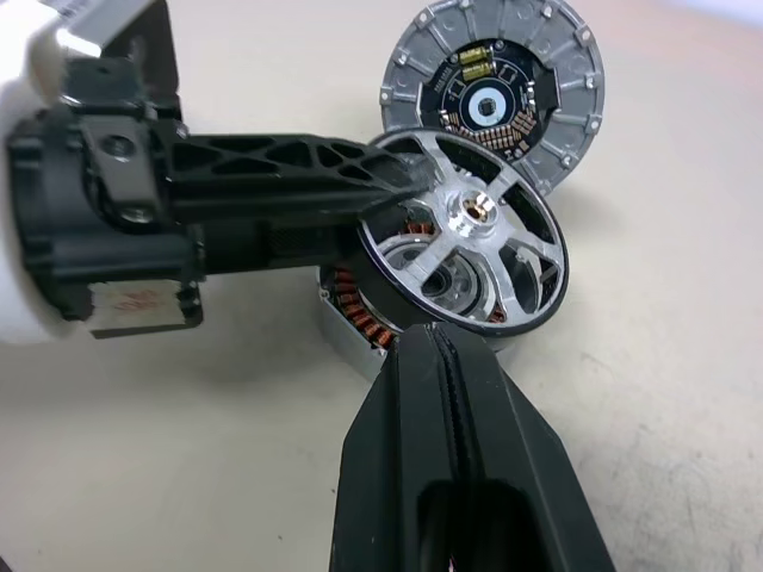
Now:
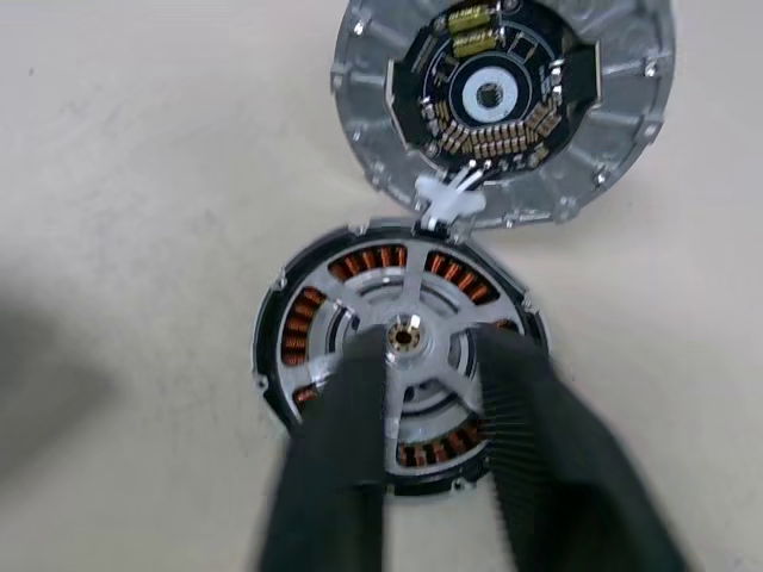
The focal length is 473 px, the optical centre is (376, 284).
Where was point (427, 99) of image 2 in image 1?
[444, 111]
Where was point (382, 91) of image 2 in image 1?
[414, 104]
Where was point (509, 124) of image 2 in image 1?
[501, 127]
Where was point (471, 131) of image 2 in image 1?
[474, 133]
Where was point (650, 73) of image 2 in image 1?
[590, 86]
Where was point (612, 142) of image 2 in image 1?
[570, 135]
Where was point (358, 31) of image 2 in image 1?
[401, 62]
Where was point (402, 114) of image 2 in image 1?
[427, 122]
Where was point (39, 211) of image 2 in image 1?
hidden
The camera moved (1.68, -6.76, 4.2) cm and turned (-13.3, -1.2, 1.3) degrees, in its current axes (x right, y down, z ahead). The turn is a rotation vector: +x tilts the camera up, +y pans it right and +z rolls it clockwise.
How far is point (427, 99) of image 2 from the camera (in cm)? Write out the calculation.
In image 1: (444, 111)
Lens distortion: small
Corrected for the turn = (444, 111) rotated by (13.3, 1.2, -1.3) degrees = (458, -31)
Disparity in y = -31 - 99 = -130 px
Pixels from centre = -31 - 284 = -315 px
Depth = (focal length · move down - pixels from centre · move ahead) / disparity = (473 · (-6.76) - (-315) · 4.2) / (-130) = (-3197.48 - (-1323)) / (-130) = -1874.48 / (-130) = 14.4 cm
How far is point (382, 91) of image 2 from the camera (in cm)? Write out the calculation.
In image 1: (414, 104)
Lens distortion: small
Corrected for the turn = (414, 104) rotated by (13.3, 1.2, -1.3) degrees = (424, -38)
Disparity in y = -38 - 91 = -129 px
Pixels from centre = -38 - 284 = -322 px
Depth = (focal length · move down - pixels from centre · move ahead) / disparity = (473 · (-6.76) - (-322) · 4.2) / (-129) = (-3197.48 - (-1352.4)) / (-129) = -1845.08 / (-129) = 14.3 cm
